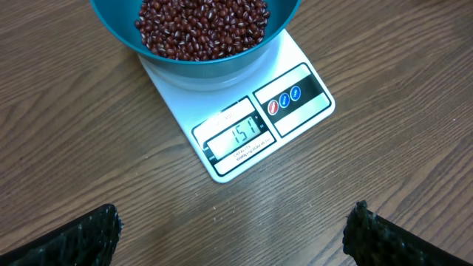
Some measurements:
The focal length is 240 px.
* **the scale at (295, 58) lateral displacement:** right by 2.5 in
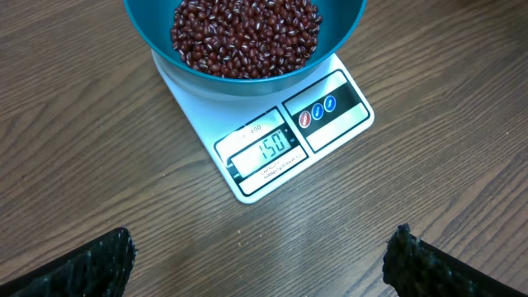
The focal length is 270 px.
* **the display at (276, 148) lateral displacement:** right by 0.4 in
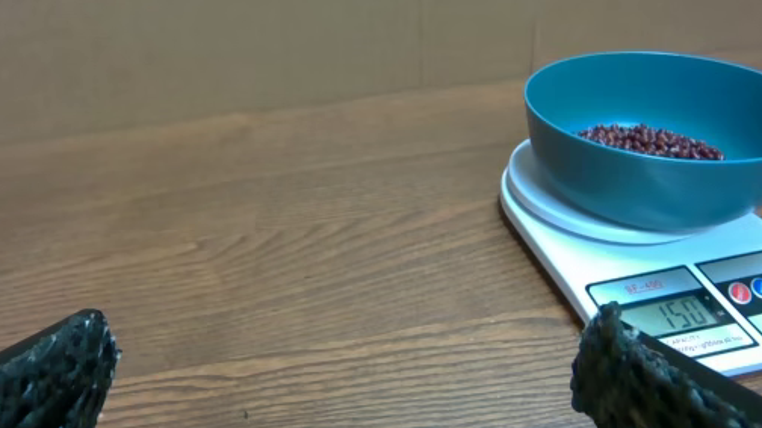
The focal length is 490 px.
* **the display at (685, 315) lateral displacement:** right by 7.3 in
